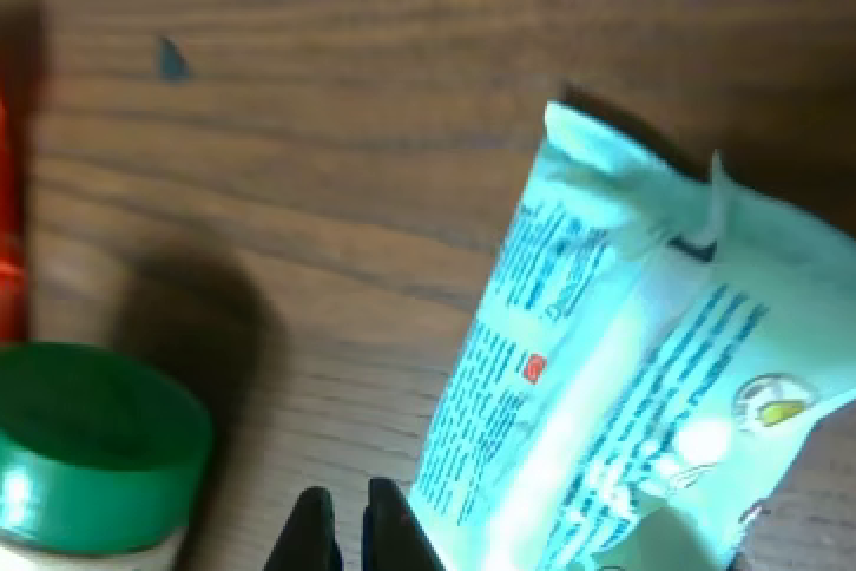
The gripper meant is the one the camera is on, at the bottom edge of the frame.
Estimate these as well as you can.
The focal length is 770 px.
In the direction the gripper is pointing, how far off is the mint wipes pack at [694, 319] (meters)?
0.046
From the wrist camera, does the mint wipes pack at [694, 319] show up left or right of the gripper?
right
